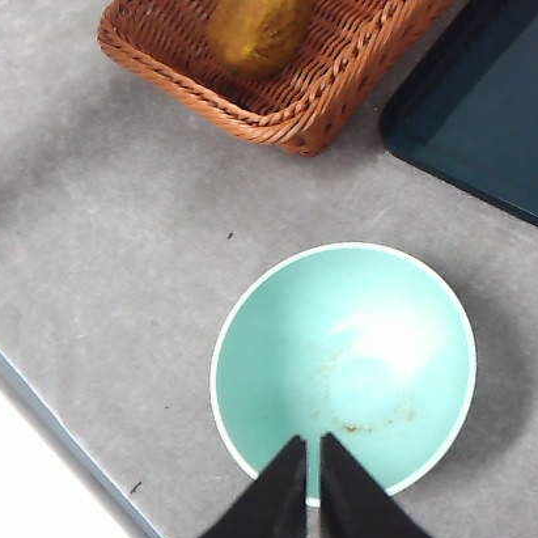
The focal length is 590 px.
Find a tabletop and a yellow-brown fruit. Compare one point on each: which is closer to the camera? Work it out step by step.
Tabletop: pixel (76, 262), depth: about 40.2 cm
Yellow-brown fruit: pixel (258, 32), depth: about 36.3 cm
Depths: 36.3 < 40.2
Closer: yellow-brown fruit
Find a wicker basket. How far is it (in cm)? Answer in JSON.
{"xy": [312, 90], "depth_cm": 31.4}
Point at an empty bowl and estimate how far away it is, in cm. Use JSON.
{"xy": [343, 363], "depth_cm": 31.6}
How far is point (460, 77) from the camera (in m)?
0.362
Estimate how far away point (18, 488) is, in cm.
34.8
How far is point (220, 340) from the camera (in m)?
0.279
